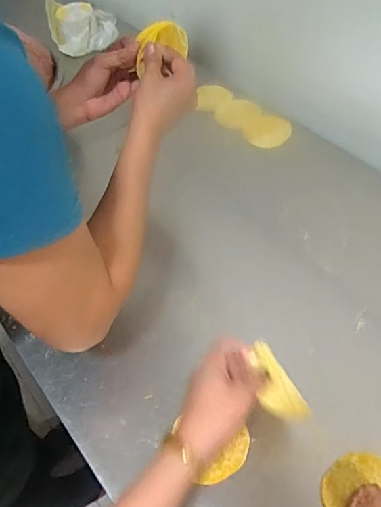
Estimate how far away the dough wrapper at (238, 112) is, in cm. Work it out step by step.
Endpoints: (213, 113), (262, 113)
Physical span ≈ 9.1 cm
Span in the image = 262 - 213 = 49 px
Focal length ≈ 450 px
Distance = focal length × physical span / span in the image = 450 × 9.1 / 49 = 83.6 cm
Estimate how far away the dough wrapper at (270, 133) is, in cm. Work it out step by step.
Endpoints: (242, 131), (292, 131)
Physical span ≈ 8.9 cm
Span in the image = 292 - 242 = 50 px
Distance = focal length × physical span / span in the image = 450 × 8.9 / 50 = 80.1 cm
